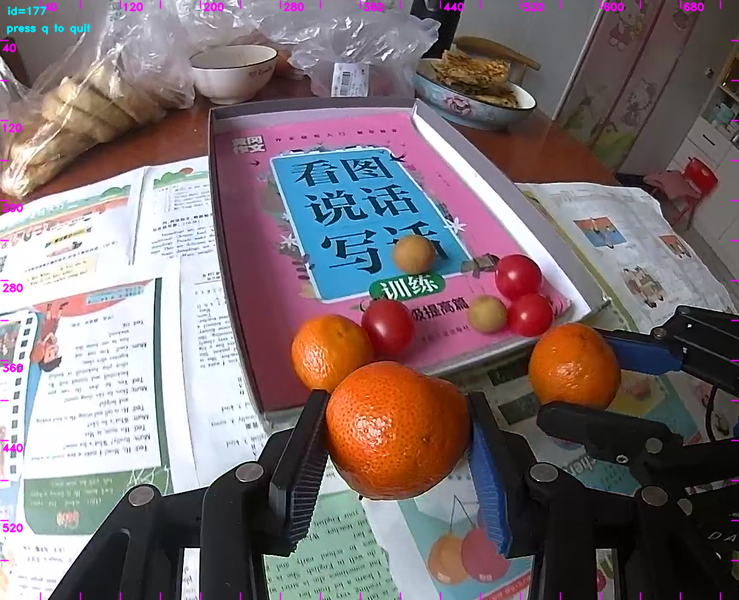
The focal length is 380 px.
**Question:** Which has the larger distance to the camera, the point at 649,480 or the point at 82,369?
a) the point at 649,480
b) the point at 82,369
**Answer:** b

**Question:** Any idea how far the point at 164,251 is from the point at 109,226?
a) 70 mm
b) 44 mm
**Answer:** a

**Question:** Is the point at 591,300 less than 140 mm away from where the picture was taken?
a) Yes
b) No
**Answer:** b

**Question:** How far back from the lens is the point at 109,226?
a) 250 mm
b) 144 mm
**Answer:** a

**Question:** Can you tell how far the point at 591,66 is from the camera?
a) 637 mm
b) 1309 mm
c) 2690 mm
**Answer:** b

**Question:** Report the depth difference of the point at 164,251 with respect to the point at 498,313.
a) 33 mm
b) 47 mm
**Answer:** a

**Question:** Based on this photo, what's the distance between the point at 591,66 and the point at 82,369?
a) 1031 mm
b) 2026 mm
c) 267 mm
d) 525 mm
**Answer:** b

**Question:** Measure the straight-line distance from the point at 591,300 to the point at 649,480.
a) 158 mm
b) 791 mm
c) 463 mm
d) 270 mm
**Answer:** a

